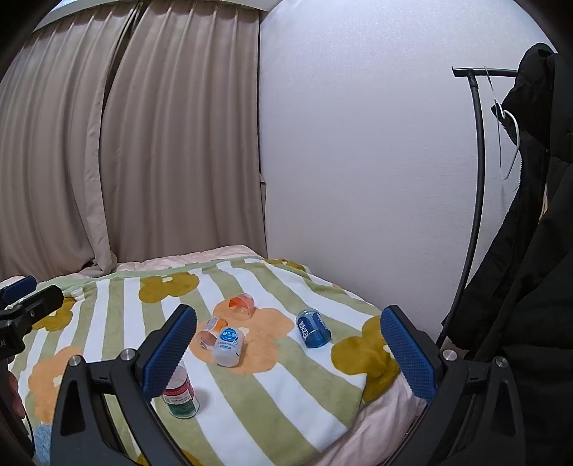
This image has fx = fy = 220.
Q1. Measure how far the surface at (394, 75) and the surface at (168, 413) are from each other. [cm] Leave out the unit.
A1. 101.0

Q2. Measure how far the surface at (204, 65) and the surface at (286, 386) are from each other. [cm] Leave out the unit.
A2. 163.5

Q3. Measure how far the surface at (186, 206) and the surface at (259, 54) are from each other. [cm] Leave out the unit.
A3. 115.9

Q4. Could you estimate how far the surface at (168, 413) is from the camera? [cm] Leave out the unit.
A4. 25.6

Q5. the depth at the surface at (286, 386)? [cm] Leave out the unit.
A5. 33.6

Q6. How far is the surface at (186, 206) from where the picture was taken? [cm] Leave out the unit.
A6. 117.2

